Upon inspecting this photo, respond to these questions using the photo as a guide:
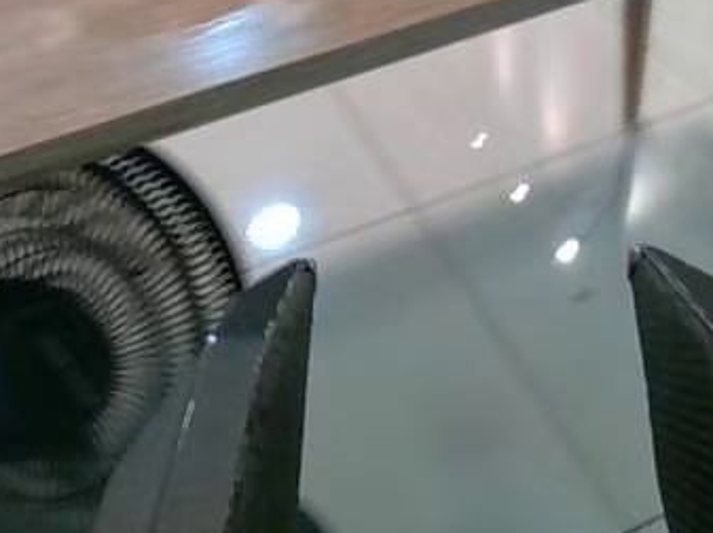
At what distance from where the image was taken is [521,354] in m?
1.007

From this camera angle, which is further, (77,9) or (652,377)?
(77,9)

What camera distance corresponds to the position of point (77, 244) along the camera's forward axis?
0.543 metres

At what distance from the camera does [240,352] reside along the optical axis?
0.085m

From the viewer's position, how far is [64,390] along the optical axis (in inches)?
21.46

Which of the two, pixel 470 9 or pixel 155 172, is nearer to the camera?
pixel 470 9

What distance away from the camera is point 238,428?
7.5 cm

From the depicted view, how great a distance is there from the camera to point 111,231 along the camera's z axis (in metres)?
0.554

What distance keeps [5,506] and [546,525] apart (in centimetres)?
52.8

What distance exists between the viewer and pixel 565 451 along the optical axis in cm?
91.5

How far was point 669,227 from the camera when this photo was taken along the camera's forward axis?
3.638 ft

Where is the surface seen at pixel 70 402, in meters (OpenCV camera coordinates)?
(-0.172, 0.081, 0.548)

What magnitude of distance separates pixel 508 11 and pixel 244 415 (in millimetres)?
282

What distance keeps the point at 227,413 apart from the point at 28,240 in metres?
0.488

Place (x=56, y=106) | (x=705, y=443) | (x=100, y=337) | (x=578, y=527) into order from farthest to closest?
(x=578, y=527)
(x=100, y=337)
(x=56, y=106)
(x=705, y=443)

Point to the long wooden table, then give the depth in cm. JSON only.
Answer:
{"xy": [41, 24], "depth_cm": 35.3}

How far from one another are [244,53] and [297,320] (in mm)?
233

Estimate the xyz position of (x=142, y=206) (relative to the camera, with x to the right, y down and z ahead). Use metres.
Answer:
(-0.137, -0.040, 0.565)
